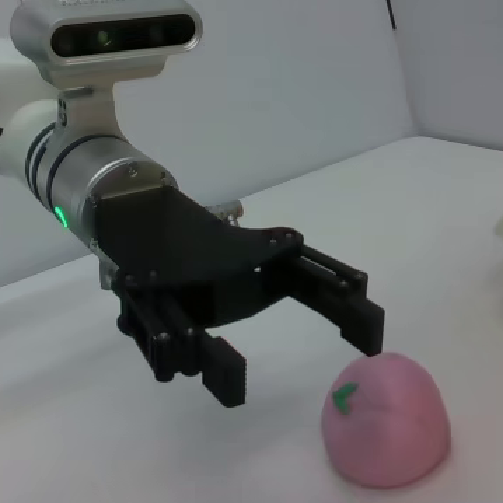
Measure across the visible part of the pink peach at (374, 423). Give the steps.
Physical size ~ 6.4 cm
Edge pixels: (322, 437), (444, 406)
Size in the image = sqrt((444 - 322)**2 + (437 - 406)**2) = 126 px
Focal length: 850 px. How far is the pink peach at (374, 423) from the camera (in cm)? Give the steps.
Distance = focal length * physical size / size in the image = 850 * 6.4 / 126 = 43.2 cm
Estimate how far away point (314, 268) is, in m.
0.391
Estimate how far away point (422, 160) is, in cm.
92.0
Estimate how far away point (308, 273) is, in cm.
39.1
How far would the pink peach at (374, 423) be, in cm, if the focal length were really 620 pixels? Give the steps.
Distance = focal length * physical size / size in the image = 620 * 6.4 / 126 = 31.5 cm
